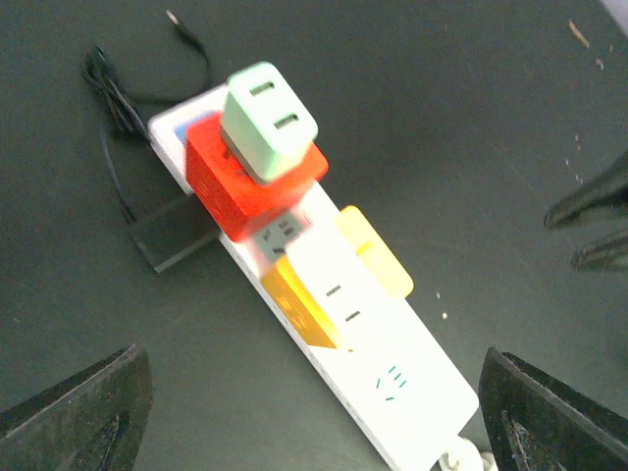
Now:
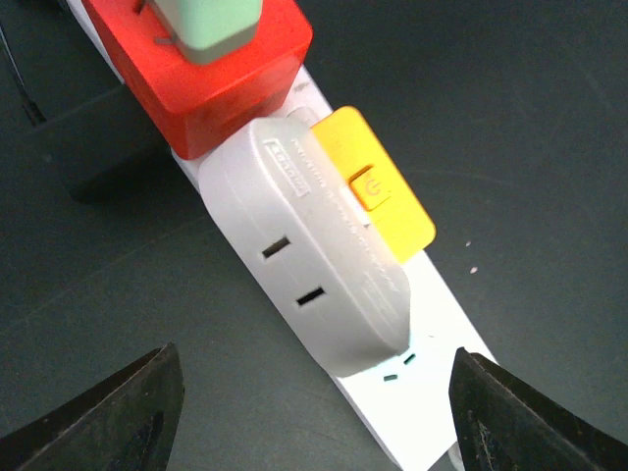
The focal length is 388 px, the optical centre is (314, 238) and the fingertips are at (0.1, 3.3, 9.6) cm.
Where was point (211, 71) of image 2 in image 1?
[269, 190]
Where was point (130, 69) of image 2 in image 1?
[214, 187]
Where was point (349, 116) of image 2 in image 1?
[353, 211]
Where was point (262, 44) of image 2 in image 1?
[297, 172]
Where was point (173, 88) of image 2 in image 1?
[247, 200]
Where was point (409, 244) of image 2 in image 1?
[396, 293]
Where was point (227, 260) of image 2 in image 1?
[262, 315]
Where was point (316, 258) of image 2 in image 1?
[355, 295]
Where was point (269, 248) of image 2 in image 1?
[329, 291]
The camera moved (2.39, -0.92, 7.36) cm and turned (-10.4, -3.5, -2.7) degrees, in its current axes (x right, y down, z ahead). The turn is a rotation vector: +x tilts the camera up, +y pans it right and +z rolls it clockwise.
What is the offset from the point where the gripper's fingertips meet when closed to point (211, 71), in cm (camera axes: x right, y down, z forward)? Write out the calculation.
In image 1: (269, 190)
Lens distortion: small
With the camera's turn undone = (269, 190) rotated by (10.4, 3.5, 2.7) degrees = (296, 115)
Disparity in x = 296 - 211 = 85 px
Pixels from centre = 296 - 314 = -18 px
Depth = (focal length × move right - pixels from centre × move ahead) / disparity = (388 × 2.39 - (-18) × 7.36) / 85 = (927.32 - (-132.48)) / 85 = 1059.8 / 85 = 12.5 cm
Right of the camera = (x - centre x) × depth / focal length = (211 - 314) × 12.5 / 388 = -3.3 cm
Down from the camera = (y - centre y) × depth / focal length = (71 - 238) × 12.5 / 388 = -5.4 cm
Offset = (right, down, depth) - fingertips = (-3.3, -5.4, 12.5) - (0.1, 3.3, 9.6) = (-3.4, -8.7, 2.9) cm
Between the fingers? no
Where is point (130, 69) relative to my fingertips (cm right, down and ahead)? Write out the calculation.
In image 1: (214, 187)
Lens distortion: small
With the camera's turn undone = (214, 187) rotated by (10.4, 3.5, 2.7) degrees = (240, 110)
Disparity in x = 240 - 130 = 110 px
Pixels from centre = 240 - 314 = -74 px
Depth = (focal length × move right - pixels from centre × move ahead) / disparity = (388 × 2.39 - (-74) × 7.36) / 110 = (927.32 - (-544.64)) / 110 = 1471.96 / 110 = 13.4 cm
Right of the camera = (x - centre x) × depth / focal length = (130 - 314) × 13.4 / 388 = -6.4 cm
Down from the camera = (y - centre y) × depth / focal length = (69 - 238) × 13.4 / 388 = -5.8 cm
Offset = (right, down, depth) - fingertips = (-6.4, -5.8, 13.4) - (0.1, 3.3, 9.6) = (-6.5, -9.1, 3.8) cm
Between the fingers? no
